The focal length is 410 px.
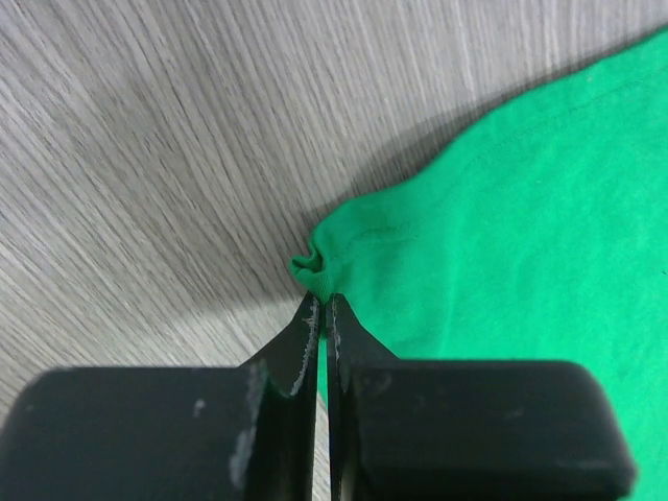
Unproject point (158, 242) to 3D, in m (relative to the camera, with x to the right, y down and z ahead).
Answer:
(-0.056, -0.003, 0.129)

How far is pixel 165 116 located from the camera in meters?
0.12

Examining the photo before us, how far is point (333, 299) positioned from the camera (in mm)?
137

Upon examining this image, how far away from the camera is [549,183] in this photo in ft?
0.56

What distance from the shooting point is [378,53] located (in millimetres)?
129

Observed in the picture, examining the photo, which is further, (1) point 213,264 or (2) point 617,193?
(2) point 617,193

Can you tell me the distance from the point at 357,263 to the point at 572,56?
11.3cm

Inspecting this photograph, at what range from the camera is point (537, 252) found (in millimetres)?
184

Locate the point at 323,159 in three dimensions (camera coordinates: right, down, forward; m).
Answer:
(-0.004, -0.031, 0.136)

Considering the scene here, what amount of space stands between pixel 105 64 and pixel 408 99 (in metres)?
0.09

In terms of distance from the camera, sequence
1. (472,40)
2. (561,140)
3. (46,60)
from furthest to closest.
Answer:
1. (561,140)
2. (472,40)
3. (46,60)

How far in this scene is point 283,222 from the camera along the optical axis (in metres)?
0.14

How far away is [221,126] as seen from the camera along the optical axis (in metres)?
0.12

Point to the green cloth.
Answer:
(522, 209)

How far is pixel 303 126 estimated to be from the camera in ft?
0.43

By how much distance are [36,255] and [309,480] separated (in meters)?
0.10

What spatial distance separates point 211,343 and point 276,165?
6.9 centimetres

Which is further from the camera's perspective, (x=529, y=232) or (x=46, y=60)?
(x=529, y=232)
